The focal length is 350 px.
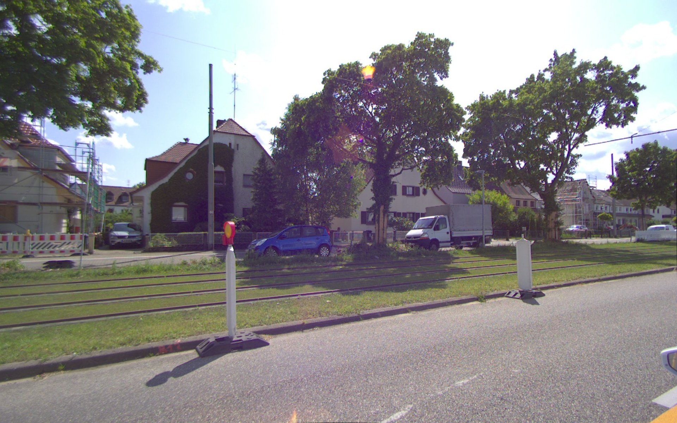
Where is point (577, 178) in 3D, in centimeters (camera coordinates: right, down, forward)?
(4349, -636, 6391)

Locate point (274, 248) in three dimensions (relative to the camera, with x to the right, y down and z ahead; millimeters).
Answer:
(-2880, 1431, 15106)

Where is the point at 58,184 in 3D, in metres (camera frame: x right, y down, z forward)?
(-18.08, -1.79, 22.19)

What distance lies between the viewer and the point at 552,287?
8163 mm

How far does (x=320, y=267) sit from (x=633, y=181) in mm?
37318

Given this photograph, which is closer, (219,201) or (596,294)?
(596,294)

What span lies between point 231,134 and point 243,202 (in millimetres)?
5327

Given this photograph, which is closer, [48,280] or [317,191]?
[48,280]

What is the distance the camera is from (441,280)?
909cm

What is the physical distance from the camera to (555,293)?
7.50 m

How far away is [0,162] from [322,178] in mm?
19471

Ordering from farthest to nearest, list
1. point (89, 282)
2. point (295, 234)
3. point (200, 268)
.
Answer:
1. point (295, 234)
2. point (200, 268)
3. point (89, 282)

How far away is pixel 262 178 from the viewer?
979 inches

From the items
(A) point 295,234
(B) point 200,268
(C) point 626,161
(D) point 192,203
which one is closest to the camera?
(B) point 200,268

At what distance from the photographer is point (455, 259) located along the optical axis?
14.5 m

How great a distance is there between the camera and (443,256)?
51.9ft

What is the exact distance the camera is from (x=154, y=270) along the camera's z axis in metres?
11.0

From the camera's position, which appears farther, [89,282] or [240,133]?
[240,133]

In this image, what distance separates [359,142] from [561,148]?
15.4 m

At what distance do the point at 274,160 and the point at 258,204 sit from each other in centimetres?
514

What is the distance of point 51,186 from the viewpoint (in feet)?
72.4

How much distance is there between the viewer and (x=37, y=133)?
21.1 m

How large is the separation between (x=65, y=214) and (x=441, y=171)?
2671 centimetres
